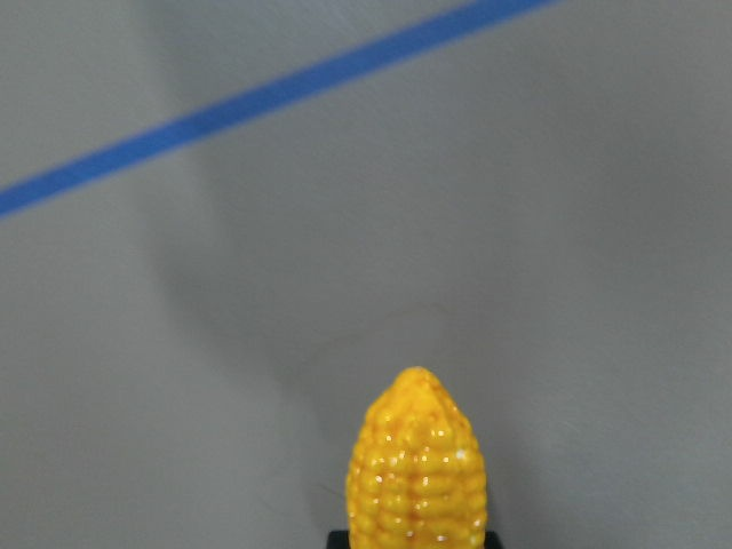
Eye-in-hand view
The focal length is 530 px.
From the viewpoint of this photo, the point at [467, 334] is 204 millimetres away.
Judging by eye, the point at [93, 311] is 217 millimetres from the camera.
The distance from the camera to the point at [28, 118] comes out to 209 millimetres.
